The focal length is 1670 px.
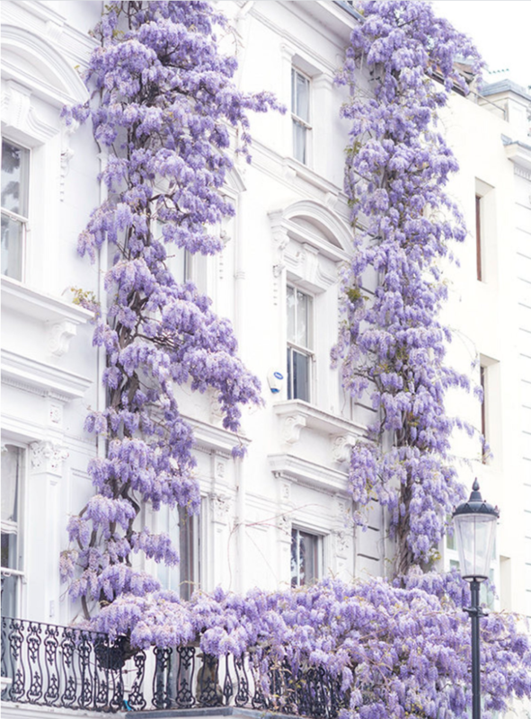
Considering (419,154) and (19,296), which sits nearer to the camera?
(19,296)

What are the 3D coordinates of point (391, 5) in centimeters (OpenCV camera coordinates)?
(185, -520, 2458)

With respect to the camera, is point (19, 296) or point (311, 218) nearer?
point (19, 296)

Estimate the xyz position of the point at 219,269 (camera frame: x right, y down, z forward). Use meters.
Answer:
(-0.57, -1.12, 20.75)

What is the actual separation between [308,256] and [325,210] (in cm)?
74

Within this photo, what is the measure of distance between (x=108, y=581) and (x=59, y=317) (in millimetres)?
2792

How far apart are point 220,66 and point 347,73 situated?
15.3 feet

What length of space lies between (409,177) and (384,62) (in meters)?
1.81

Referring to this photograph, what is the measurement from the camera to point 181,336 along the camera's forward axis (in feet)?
62.1

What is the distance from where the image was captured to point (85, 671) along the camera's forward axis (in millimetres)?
16953

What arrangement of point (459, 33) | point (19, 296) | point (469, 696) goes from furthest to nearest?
point (459, 33) → point (469, 696) → point (19, 296)

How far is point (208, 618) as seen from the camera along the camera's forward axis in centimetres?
1709

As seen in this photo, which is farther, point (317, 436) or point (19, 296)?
point (317, 436)

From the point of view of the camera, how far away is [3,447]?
1720cm

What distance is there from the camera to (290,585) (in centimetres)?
2042

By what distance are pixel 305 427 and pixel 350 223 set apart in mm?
3510

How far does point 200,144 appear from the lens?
1952 centimetres

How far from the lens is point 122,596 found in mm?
17203

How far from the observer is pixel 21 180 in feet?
59.7

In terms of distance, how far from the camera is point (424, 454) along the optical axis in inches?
901

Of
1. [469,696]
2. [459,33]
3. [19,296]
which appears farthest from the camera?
[459,33]

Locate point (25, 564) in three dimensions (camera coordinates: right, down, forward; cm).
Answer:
(-245, 210, 1708)

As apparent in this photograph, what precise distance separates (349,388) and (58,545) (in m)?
6.47
